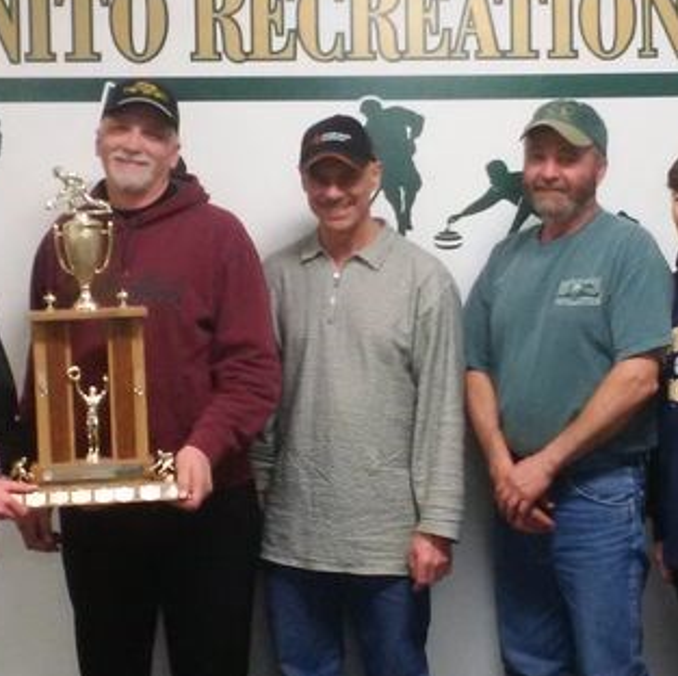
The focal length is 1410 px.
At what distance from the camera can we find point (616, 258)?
2677mm

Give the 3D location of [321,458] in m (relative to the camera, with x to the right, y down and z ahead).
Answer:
(-0.03, 0.23, 2.78)

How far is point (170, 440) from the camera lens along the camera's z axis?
2670 millimetres

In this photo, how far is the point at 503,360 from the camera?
279 cm

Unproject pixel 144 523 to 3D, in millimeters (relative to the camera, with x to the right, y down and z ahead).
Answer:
(-368, 349, 2715)

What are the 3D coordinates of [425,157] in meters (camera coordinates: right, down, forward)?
(0.19, -0.39, 3.05)

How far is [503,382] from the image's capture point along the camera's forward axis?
9.13 ft

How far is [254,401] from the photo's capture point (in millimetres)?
2647

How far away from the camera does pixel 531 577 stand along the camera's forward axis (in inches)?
113

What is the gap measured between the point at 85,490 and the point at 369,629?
0.69 m

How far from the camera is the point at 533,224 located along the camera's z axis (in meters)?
3.00

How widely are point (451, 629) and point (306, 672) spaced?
39cm

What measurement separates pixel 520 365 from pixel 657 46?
0.81m

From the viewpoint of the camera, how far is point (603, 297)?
268 cm

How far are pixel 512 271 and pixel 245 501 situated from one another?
0.69m

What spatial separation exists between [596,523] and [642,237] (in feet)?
1.82

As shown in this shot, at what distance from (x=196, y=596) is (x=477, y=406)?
66 cm

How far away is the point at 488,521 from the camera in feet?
10.1
